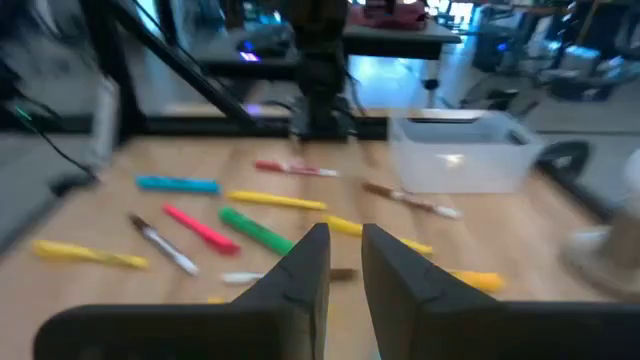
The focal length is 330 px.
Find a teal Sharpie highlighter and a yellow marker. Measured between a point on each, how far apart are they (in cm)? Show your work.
Teal Sharpie highlighter: at (152, 183), depth ≈ 45.8 cm
Yellow marker: at (54, 250), depth ≈ 34.8 cm
Gap across the image ≈ 8.8 cm
Depth gap = 45.8 - 34.8 = 11.0 cm
Total distance = √(gap across the image² + depth gap²) = √(8.8² + 11.0²) = 14.1 cm
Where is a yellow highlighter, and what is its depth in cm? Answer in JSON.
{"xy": [341, 225], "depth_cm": 40.2}
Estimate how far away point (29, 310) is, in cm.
29.7
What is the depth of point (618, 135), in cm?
279.3
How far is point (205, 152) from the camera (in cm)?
56.7
